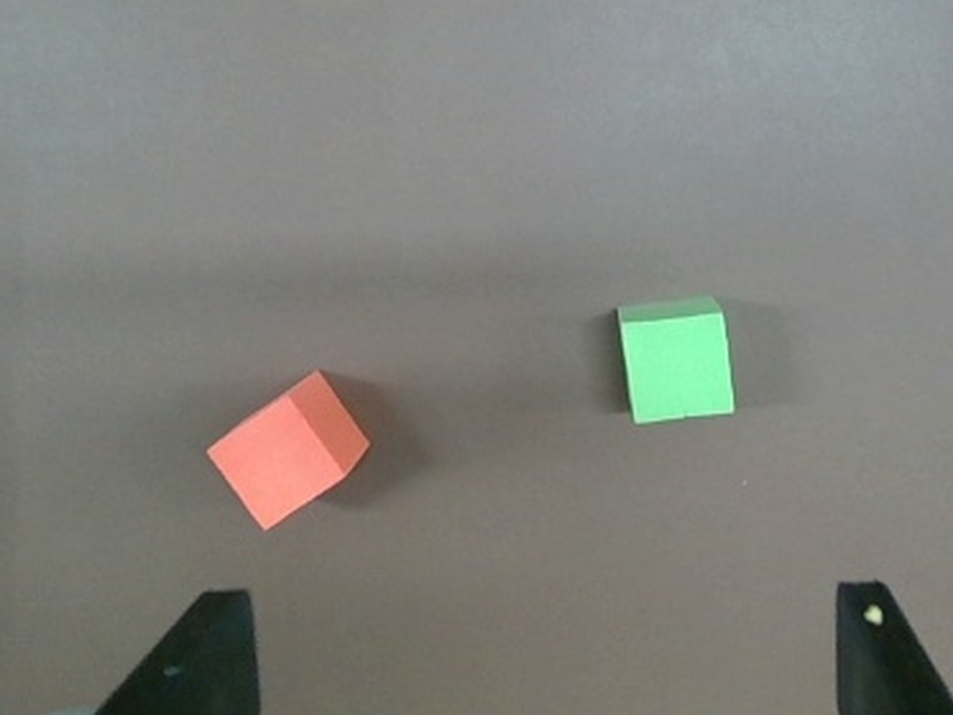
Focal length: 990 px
Input: Someone faces the lens and wants the orange block at column 297, row 445. Starting from the green cube at column 678, row 374, which way should they reach, their right or left?
Options: left | right
Output: right
Input: Suppose someone pokes the orange block at column 297, row 445 so it slides left in the picture; does it go toward the centre or away from the centre of the frame?
Options: away from the centre | toward the centre
Output: away from the centre
Input: Suppose the image is cut in two down the middle and only the left piece is saved. Is the green cube at column 678, row 374 in the saved piece?
Options: yes | no
Output: no
